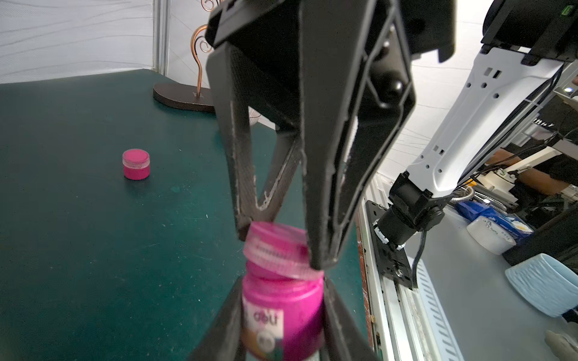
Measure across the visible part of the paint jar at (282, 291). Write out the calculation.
True size ≈ 2.9 cm
Edges: (242, 291), (323, 291)
Size in the image = 323 - 242 = 81 px
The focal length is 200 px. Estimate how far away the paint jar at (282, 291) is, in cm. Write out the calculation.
Depth = focal length * true size / size in the image = 200 * 2.9 / 81 = 7.2 cm
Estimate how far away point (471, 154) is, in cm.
30.1
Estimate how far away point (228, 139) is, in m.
0.085
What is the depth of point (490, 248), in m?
0.568
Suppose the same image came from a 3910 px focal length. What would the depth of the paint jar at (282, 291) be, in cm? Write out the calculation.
Depth = focal length * true size / size in the image = 3910 * 2.9 / 81 = 140.0 cm
